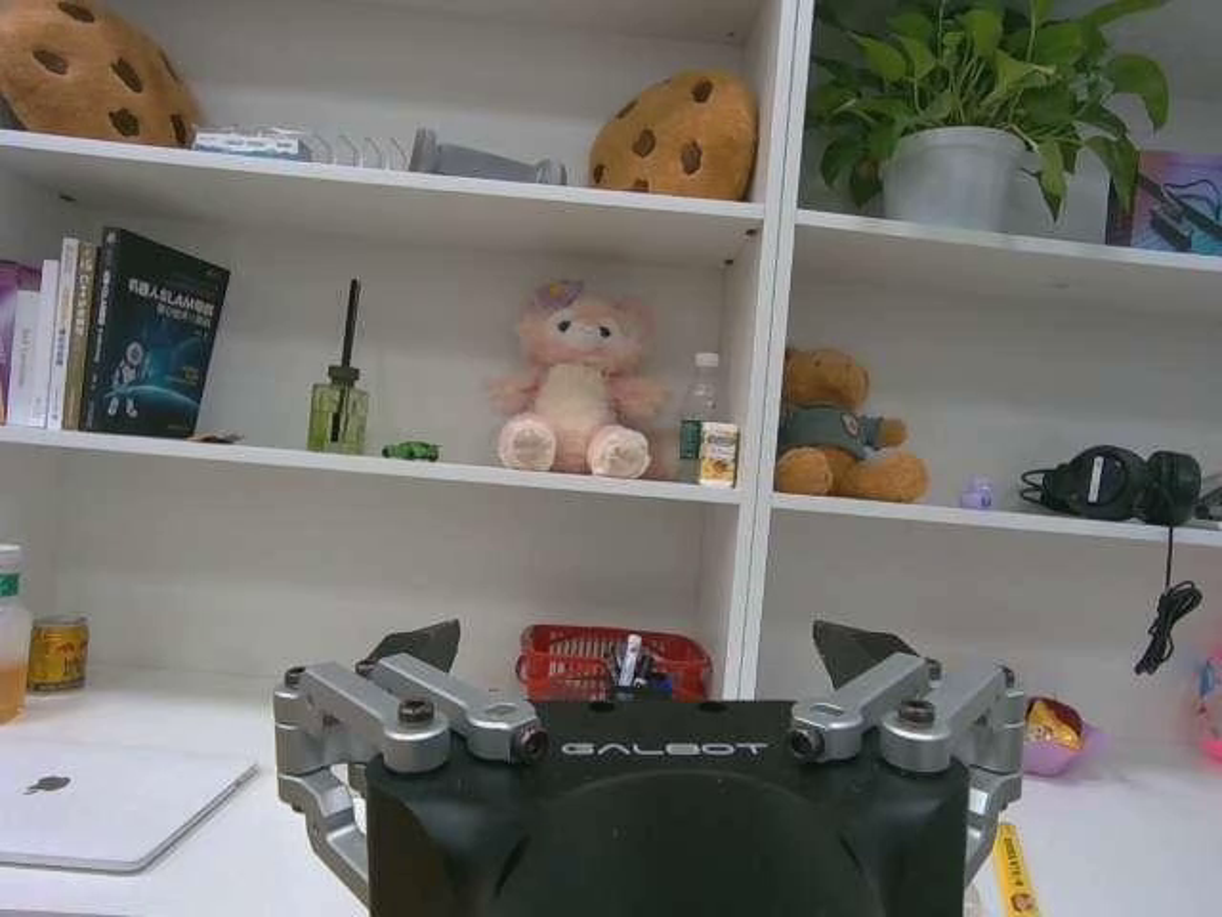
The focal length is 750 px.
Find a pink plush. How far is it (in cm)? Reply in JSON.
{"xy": [579, 405], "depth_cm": 98.6}
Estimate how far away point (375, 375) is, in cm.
111.5
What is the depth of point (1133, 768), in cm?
104.2
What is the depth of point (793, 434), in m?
1.03
